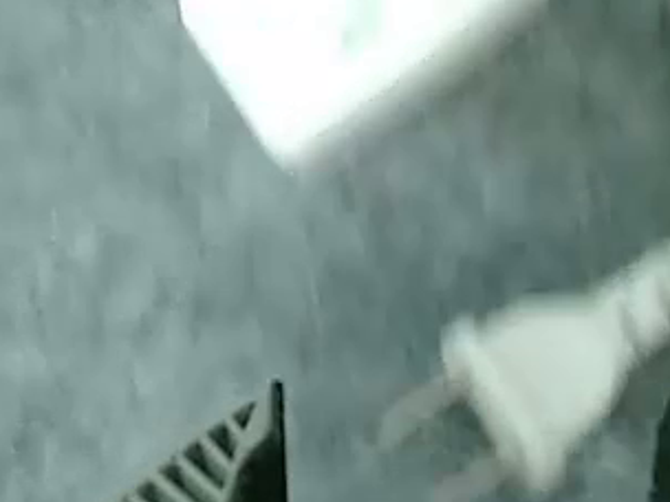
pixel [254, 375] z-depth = 13.6 centimetres.
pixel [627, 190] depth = 13.5 centimetres.
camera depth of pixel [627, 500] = 13.3 centimetres.
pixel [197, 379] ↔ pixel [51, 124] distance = 4.0 centimetres.
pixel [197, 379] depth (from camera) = 13.6 centimetres.
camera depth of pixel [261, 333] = 13.6 centimetres.
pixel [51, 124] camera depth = 13.9 centimetres.
